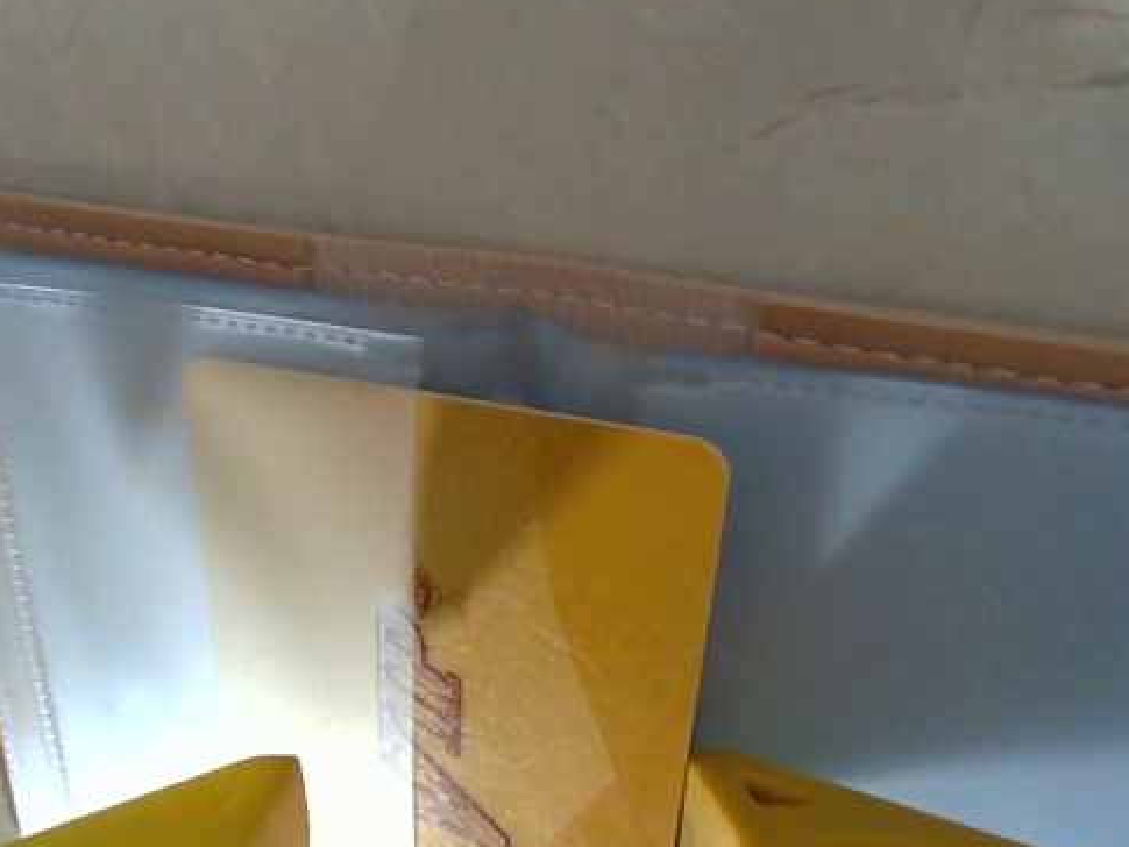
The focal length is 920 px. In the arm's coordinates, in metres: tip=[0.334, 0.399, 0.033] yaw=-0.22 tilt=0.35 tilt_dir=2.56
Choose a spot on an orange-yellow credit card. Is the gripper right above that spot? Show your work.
Orange-yellow credit card: pixel (550, 596)
Where the gripper would land: (496, 778)
Gap right in the image ~ 0.005 m
Gap up in the image ~ 0.023 m
Image right, in the arm's axes = (cos(yaw), sin(yaw)) = (cos(-0.22), sin(-0.22)) = (0.976, -0.218)
Image up, in the arm's axes = (-sin(yaw), cos(yaw)) = (0.218, 0.976)
Move = gap right * image right + gap up * image up = 0.005 * (0.976, -0.218) + 0.023 * (0.218, 0.976) = (0.010, 0.021) m
Goal = tip + move = (0.334, 0.399) + (0.010, 0.021) = (0.344, 0.420) m
Length of the move = sqrt(0.010**2 + 0.021**2) = 0.023 m
Lined up (within 0.02 m)? 0.023 >= 0.02, so no
